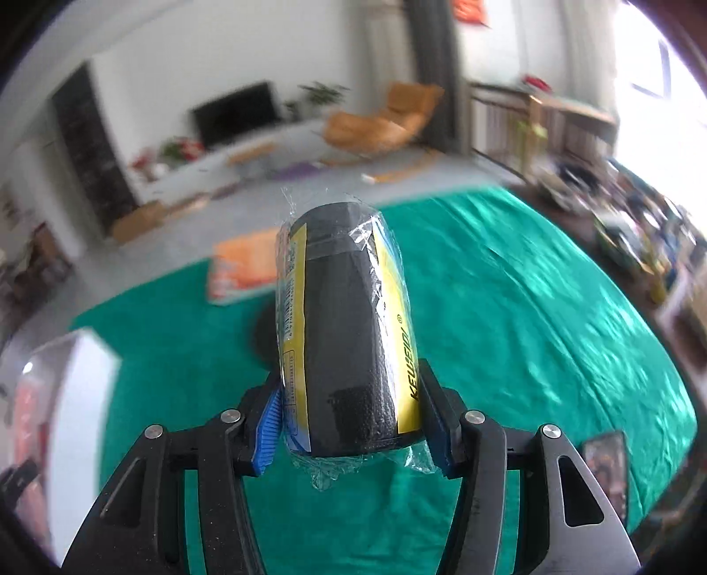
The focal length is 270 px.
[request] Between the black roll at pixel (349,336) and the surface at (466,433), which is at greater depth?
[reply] My answer is the black roll at pixel (349,336).
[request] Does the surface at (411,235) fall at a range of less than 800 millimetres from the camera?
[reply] Yes.
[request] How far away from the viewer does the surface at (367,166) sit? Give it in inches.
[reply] Looks like 81.0 inches.
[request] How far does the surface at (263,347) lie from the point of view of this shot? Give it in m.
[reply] The camera is 0.324 metres from the surface at (263,347).
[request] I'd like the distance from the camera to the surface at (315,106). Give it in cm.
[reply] Approximately 220.5 centimetres.
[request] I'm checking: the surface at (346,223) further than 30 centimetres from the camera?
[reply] No.
